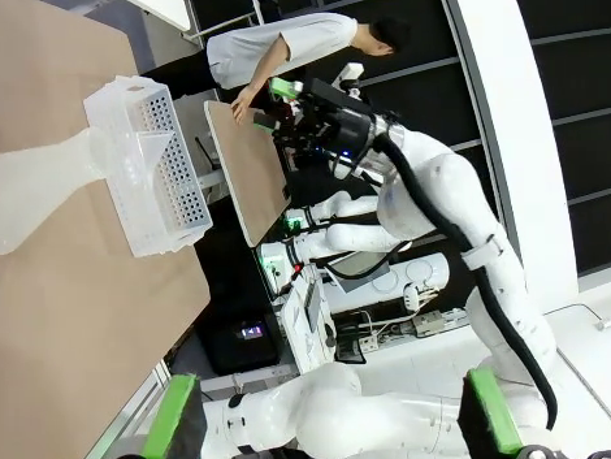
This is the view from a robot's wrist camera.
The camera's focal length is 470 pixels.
What's the distance from my viewpoint to the flask at <18, 193>?
(A) 1.61 m (B) 0.38 m (C) 0.78 m (D) 0.18 m
B
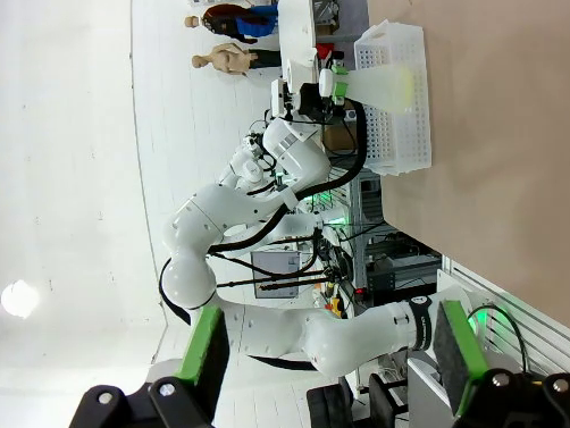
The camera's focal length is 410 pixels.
What's the distance from my viewpoint to the basket at <404, 142>?
(A) 0.42 m (B) 0.71 m
B
